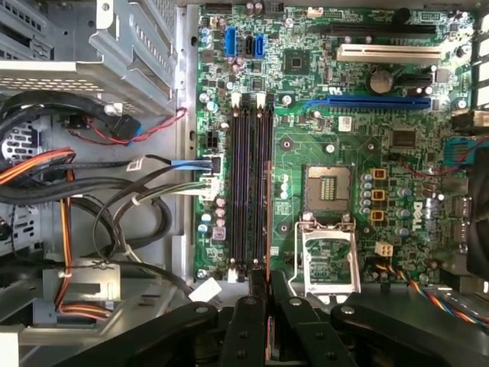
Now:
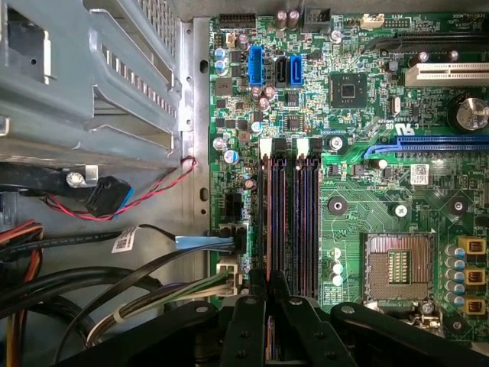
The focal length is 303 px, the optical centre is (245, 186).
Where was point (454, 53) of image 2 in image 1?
[368, 38]
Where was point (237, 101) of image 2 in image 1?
[217, 67]
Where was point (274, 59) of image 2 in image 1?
[244, 37]
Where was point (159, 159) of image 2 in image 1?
[162, 102]
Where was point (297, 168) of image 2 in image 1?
[258, 116]
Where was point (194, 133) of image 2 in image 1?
[186, 91]
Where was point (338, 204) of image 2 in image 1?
[287, 143]
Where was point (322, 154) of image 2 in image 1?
[277, 107]
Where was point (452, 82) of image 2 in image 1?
[368, 58]
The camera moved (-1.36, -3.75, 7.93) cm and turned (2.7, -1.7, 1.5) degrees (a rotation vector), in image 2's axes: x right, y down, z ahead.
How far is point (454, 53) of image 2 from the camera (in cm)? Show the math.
In image 1: (368, 38)
Lens distortion: small
Without the rotation = (368, 38) rotated by (-2.7, 1.7, -1.5) degrees = (372, 50)
Shift in x = 372 - 454 = -82 px
Pixels from centre = 372 - 245 = 127 px
Depth = (focal length · move right - pixels from centre · move ahead) / shift = (303 · (-1.36) - 127 · 7.93) / (-82) = (-412.08 - 1007.11) / (-82) = -1419.19 / (-82) = 17.3 cm
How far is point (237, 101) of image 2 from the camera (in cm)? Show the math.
In image 1: (217, 67)
Lens distortion: small
Without the rotation = (217, 67) rotated by (-2.7, 1.7, -1.5) degrees = (224, 84)
Shift in y = 84 - 101 = -17 px
Pixels from centre = 84 - 186 = -102 px
Depth = (focal length · move down - pixels from centre · move ahead) / shift = (303 · (-3.75) - (-102) · 7.93) / (-17) = (-1136.25 - (-808.86)) / (-17) = -327.39 / (-17) = 19.3 cm
